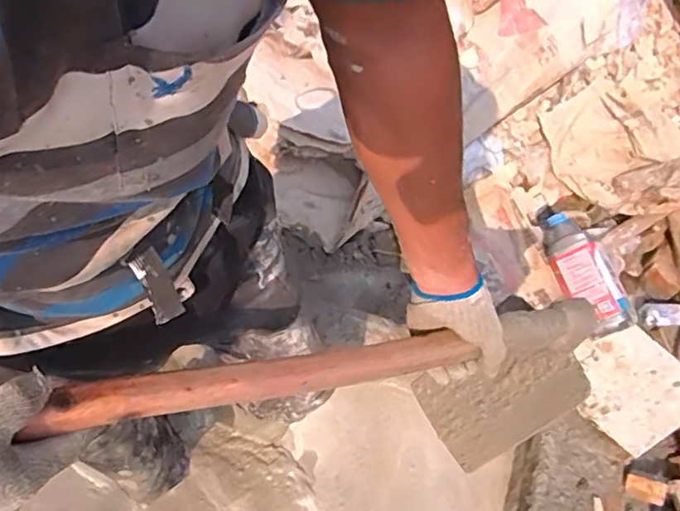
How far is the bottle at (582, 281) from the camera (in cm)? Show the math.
Endpoints: (552, 213), (615, 331)
True span ≈ 32.3 cm
Span in the image = √((615 - 552)² + (331 - 213)²) = 134 px
Focal length ≈ 570 px
Depth = focal length · true span / span in the image = 570 · 32.3 / 134 = 137.4 cm
